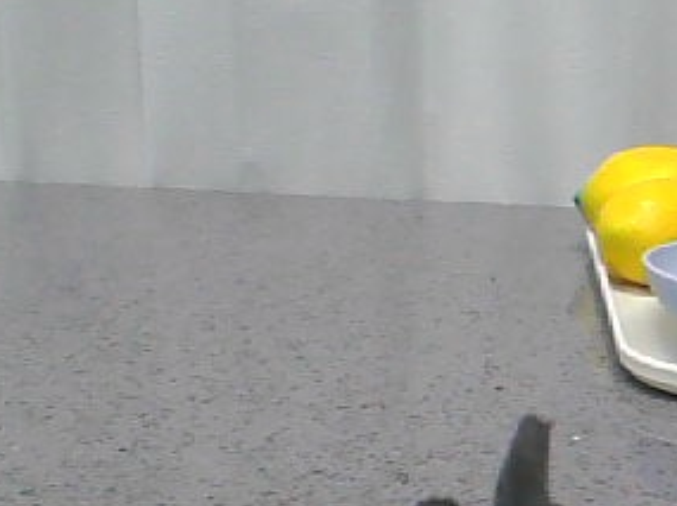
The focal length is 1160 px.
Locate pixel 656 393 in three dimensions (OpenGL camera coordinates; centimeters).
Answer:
(12.5, -5.5, -44.6)

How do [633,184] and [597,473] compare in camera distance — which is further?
[633,184]

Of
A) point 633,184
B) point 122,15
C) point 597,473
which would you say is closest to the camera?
point 597,473

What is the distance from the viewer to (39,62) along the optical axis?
2.577ft

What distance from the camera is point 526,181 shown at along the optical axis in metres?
0.775

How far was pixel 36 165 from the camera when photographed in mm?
807

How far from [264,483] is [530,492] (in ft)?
0.869

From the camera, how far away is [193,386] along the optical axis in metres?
0.458

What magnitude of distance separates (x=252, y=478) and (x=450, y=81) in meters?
0.435

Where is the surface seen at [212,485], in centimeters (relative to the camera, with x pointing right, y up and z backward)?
(-3.9, -7.4, -37.4)

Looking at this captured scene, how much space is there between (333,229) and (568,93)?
0.184 m

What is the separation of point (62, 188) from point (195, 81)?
0.374 ft

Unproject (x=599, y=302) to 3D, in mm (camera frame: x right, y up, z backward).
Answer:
(129, -24, -566)

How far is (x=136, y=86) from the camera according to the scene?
782 mm

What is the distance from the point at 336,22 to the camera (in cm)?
75.6

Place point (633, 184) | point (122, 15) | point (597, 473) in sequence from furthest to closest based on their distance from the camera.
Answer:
point (122, 15) > point (633, 184) > point (597, 473)

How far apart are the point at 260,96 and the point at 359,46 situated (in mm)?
73

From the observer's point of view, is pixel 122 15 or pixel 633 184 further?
pixel 122 15

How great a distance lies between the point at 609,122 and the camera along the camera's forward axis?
75.8 cm

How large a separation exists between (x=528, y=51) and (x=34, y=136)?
0.326 m

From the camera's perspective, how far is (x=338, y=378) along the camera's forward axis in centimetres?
46.5

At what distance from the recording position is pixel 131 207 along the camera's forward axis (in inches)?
29.50
